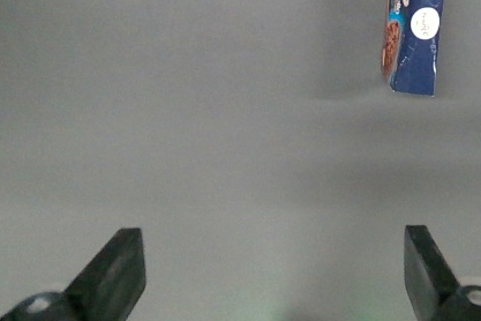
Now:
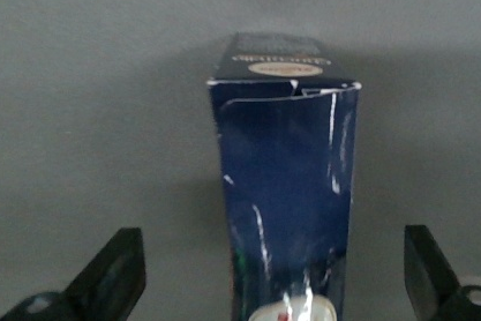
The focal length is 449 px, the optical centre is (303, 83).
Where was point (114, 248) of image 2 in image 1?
on the gripper
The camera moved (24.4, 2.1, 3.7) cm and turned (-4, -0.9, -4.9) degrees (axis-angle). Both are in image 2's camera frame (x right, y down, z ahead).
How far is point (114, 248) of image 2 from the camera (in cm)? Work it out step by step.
Same point in image 1: it moves with the camera, so can't triangulate
Depth ≈ 13.1 cm
